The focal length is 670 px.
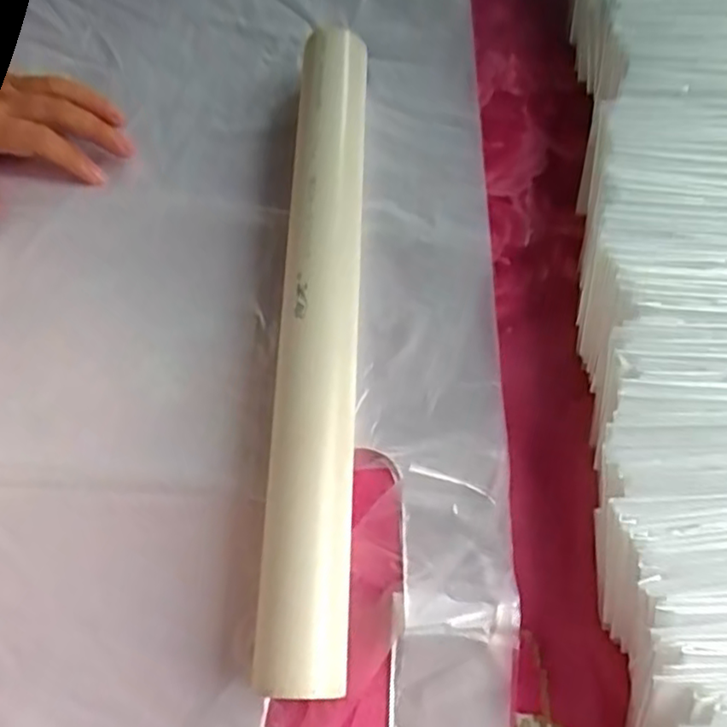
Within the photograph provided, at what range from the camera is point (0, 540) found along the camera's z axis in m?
0.327

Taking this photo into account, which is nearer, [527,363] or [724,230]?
[724,230]

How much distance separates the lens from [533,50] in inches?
14.52

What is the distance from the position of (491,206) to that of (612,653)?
242 mm

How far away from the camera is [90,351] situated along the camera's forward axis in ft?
1.242

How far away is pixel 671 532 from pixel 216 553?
0.204m

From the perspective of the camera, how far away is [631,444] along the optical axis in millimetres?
296

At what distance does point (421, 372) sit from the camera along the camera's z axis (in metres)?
0.352

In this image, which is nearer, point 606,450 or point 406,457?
point 606,450

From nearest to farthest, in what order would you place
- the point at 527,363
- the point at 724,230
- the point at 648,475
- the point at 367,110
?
the point at 648,475 → the point at 724,230 → the point at 527,363 → the point at 367,110

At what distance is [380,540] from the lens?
12.64 inches

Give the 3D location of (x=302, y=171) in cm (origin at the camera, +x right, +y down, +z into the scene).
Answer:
(-3.4, -10.8, 37.6)

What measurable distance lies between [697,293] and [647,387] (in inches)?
2.02

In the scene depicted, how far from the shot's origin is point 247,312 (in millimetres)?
371

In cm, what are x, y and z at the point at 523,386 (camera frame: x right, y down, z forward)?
(8.6, 1.2, 35.9)

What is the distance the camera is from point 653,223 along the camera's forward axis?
326 mm

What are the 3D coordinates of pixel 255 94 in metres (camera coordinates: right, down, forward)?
(-0.068, -0.169, 0.419)

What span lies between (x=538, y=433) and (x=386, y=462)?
0.084m

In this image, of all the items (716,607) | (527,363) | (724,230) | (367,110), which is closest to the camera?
(716,607)

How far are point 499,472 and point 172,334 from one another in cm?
19.5

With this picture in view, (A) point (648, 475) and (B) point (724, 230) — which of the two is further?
(B) point (724, 230)

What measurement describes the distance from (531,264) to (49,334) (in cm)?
27.5

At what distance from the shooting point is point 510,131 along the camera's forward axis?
1.292ft
